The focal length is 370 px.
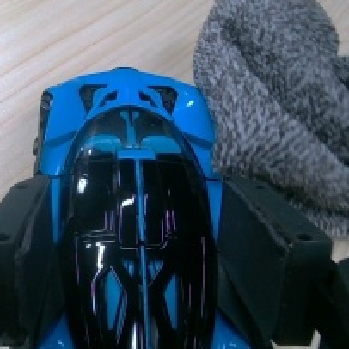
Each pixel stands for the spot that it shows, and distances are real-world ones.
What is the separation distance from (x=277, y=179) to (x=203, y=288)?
61 mm

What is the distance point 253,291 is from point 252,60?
8.9 centimetres

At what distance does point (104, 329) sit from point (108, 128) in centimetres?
5.4

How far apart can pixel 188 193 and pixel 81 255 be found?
3.0 cm

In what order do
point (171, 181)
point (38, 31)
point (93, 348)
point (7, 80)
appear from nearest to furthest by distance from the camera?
point (93, 348)
point (171, 181)
point (7, 80)
point (38, 31)

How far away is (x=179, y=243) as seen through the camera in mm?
83

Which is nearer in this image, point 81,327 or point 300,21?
point 81,327

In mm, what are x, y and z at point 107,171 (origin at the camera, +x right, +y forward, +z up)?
(-16, 89, 1)

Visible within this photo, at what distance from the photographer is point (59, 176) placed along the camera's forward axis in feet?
0.310

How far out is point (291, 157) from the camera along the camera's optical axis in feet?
0.426

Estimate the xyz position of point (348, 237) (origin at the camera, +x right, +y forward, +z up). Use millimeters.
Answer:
(63, 153, -24)

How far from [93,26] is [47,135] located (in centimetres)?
11.9

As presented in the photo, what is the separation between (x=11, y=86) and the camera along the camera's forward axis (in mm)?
164

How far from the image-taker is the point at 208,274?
83 millimetres

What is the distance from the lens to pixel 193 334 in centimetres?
7.5

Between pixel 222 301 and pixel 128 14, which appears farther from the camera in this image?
pixel 128 14

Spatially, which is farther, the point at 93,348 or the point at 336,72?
the point at 336,72

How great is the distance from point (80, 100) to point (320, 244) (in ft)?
0.290

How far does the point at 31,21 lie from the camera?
0.634 ft

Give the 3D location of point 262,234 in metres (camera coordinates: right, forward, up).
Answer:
(0.017, 0.078, -0.012)

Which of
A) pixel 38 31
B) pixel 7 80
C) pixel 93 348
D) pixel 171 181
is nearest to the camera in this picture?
pixel 93 348

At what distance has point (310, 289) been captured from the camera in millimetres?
72

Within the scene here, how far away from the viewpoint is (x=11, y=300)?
64 mm
